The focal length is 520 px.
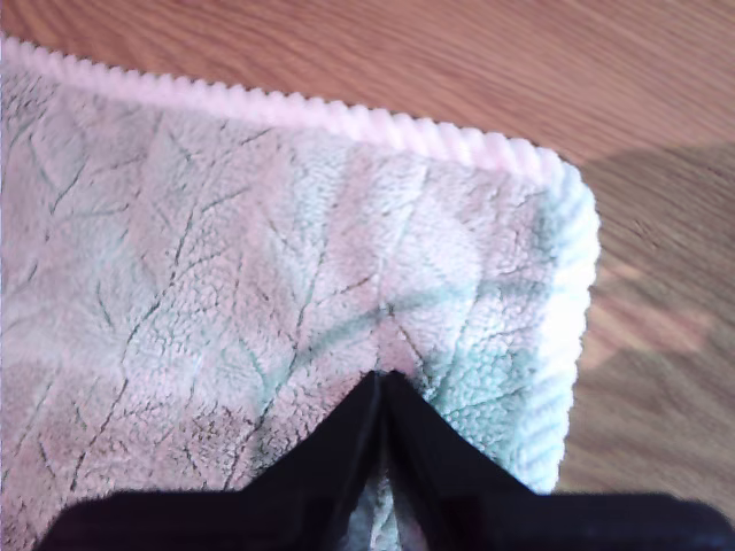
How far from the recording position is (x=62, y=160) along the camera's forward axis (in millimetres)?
152

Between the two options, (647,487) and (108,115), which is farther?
(108,115)

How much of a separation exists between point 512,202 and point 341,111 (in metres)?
0.050

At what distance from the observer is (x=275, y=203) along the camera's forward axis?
13.7 centimetres

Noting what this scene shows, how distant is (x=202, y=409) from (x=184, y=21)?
0.111 metres

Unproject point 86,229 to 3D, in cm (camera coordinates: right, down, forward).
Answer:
(-8.1, -1.4, 14.7)

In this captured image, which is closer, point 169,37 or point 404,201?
point 404,201

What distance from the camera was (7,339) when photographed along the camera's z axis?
0.481 feet

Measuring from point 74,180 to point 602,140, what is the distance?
143 millimetres

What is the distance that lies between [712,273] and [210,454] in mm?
127

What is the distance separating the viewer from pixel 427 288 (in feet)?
0.414

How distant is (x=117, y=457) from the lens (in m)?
0.137

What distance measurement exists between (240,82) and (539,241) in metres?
0.093

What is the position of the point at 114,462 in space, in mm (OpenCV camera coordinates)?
(-68, 48, 137)

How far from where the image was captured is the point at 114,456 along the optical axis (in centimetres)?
13.7

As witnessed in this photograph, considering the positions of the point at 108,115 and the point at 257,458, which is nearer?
the point at 257,458

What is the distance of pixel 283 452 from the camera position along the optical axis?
129mm

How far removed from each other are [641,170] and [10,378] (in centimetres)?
17.3

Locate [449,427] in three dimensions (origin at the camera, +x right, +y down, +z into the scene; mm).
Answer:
(14, 29, 99)

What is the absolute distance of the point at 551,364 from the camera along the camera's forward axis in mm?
119

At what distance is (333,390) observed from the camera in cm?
12.8
